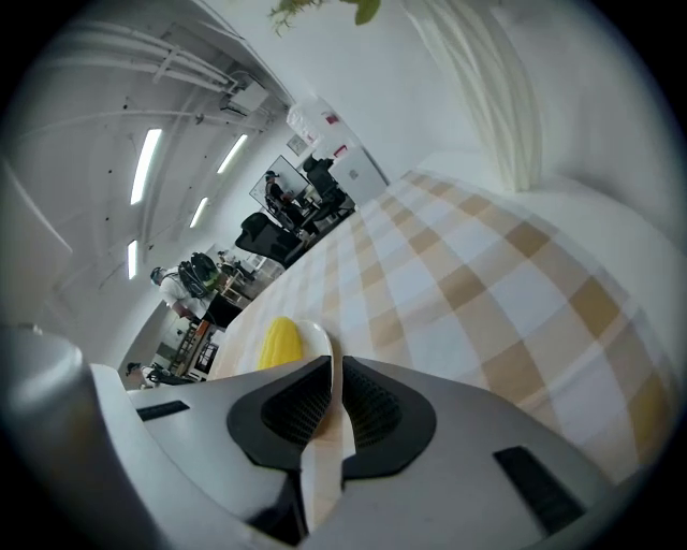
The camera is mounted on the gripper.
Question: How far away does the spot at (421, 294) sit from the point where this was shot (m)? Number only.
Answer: 0.14

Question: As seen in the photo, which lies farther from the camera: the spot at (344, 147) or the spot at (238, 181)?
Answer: spot at (238, 181)

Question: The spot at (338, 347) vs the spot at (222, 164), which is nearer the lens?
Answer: spot at (338, 347)

